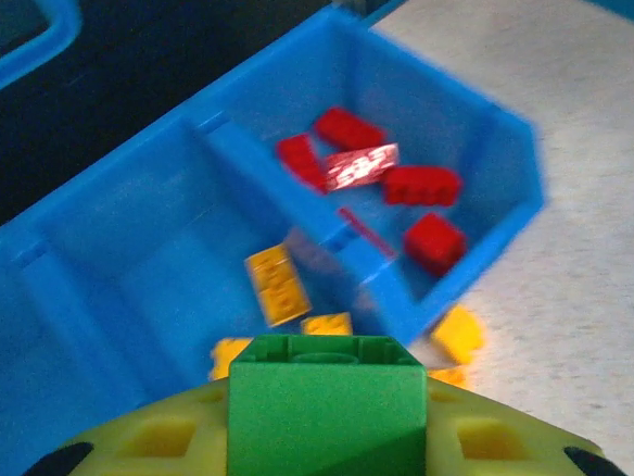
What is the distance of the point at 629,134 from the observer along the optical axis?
1.344 ft

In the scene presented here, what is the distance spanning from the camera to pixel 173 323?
357mm

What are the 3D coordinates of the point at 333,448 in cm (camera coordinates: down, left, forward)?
(3.3, -0.3, 6.5)

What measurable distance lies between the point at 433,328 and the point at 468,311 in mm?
34

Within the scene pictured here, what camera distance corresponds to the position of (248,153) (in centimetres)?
29.6

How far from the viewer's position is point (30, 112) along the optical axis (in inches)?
13.13

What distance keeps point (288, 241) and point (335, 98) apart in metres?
0.178

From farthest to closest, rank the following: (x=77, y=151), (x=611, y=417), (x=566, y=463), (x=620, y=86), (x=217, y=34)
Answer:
(x=620, y=86), (x=217, y=34), (x=77, y=151), (x=611, y=417), (x=566, y=463)

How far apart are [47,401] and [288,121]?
0.318m

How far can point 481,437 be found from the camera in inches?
2.63

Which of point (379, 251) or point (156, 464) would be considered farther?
point (379, 251)

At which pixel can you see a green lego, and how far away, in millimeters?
(326, 421), 66 millimeters

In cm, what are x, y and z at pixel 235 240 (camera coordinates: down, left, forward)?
(0.3, 7.5, 39.0)

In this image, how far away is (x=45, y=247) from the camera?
0.907ft

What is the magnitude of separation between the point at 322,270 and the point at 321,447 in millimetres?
234

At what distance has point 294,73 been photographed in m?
0.373

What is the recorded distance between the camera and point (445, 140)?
0.351 m

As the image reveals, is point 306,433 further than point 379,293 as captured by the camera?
No
